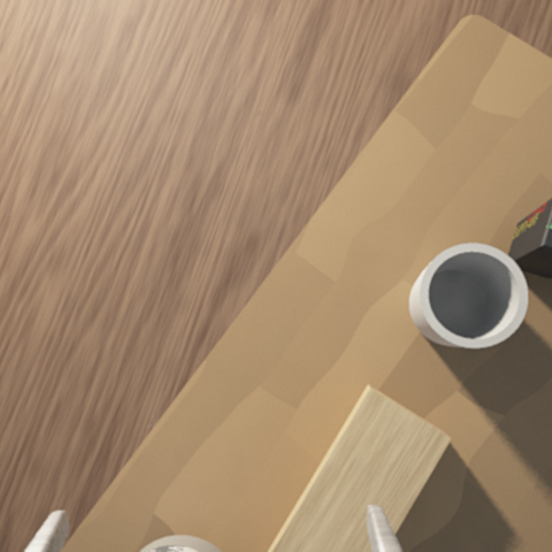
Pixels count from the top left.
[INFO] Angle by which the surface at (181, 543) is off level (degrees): 90
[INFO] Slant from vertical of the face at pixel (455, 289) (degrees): 90
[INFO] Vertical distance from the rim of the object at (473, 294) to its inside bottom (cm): 4.6
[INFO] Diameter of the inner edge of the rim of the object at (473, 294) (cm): 3.4
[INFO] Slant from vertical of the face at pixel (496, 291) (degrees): 2
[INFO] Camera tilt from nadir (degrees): 10
